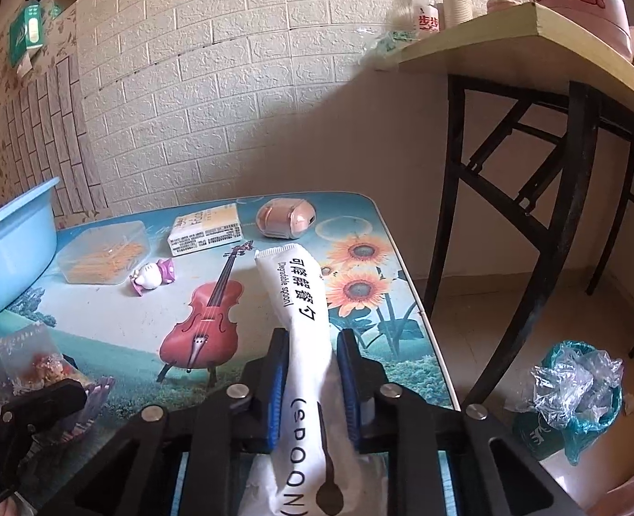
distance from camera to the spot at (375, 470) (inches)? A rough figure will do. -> 3 in
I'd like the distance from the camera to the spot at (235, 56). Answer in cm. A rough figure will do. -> 56 cm
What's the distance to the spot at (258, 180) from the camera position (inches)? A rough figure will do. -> 29 in
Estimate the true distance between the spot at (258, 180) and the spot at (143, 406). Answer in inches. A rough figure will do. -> 28 in
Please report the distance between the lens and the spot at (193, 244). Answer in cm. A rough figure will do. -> 22 cm
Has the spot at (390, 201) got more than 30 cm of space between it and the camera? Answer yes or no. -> yes
